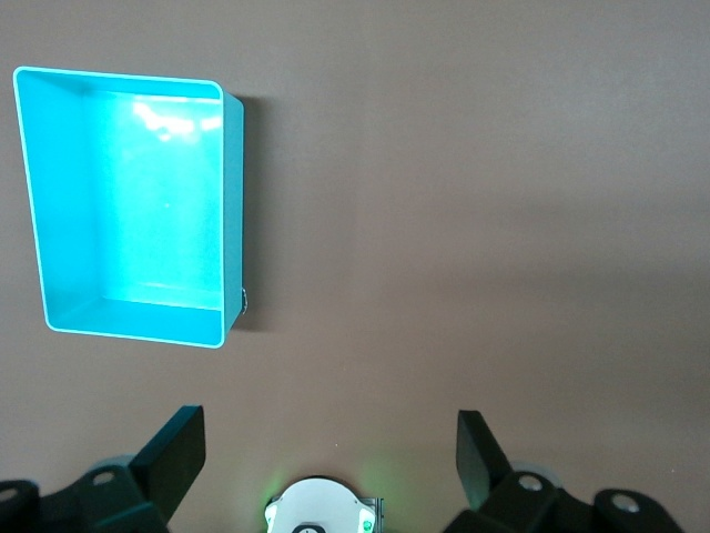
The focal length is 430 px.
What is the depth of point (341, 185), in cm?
58.8
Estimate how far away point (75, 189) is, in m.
0.587
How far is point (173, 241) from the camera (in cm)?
62.4
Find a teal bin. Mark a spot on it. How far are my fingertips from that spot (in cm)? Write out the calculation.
Where the fingertips would meet: at (331, 433), depth ≈ 16.4 cm
Teal bin: at (134, 158), depth ≈ 59.4 cm
Forward = object depth - fingertip depth = 59.4 - 16.4 = 43.0 cm
Right of the fingertips ≈ -30.1 cm
Down from the fingertips ≈ -21.9 cm
Straight-line distance = sqrt(forward^2 + right^2 + down^2) = sqrt(43.0^2 + (-30.1)^2 + (-21.9)^2) = 56.9 cm
